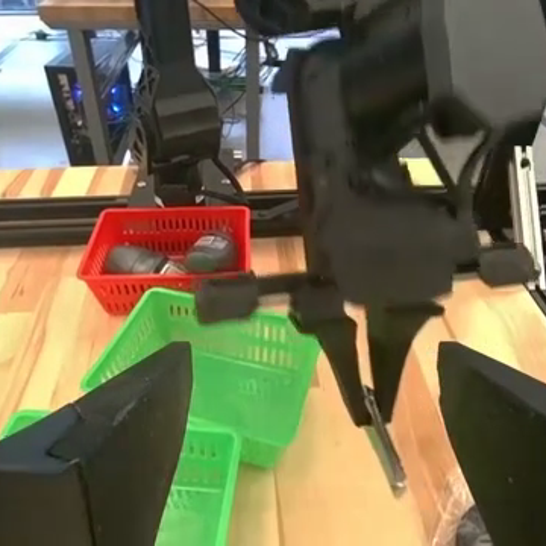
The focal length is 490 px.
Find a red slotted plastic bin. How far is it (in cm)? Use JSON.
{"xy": [164, 229], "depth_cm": 51.7}
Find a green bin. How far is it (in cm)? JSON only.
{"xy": [255, 358], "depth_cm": 42.5}
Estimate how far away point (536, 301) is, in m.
0.492
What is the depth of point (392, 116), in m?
0.214
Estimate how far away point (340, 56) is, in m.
0.229
